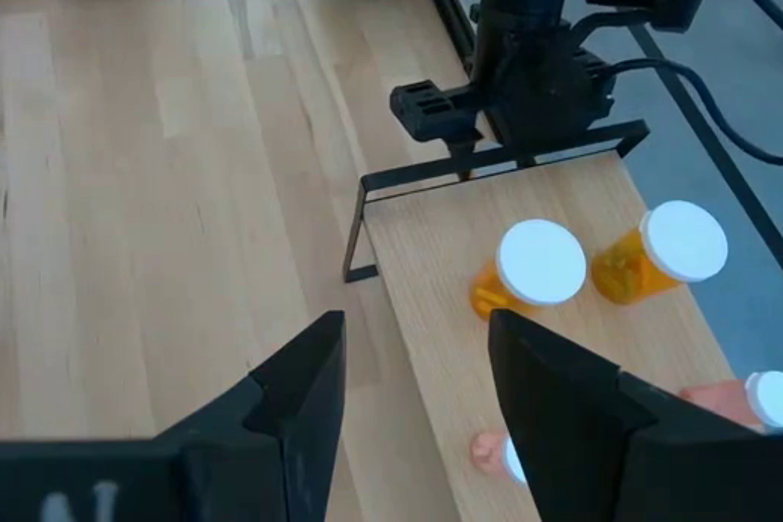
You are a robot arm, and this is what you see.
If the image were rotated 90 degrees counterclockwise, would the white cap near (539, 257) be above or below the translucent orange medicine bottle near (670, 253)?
Below.
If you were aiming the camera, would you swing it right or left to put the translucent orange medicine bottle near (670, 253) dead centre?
Right.
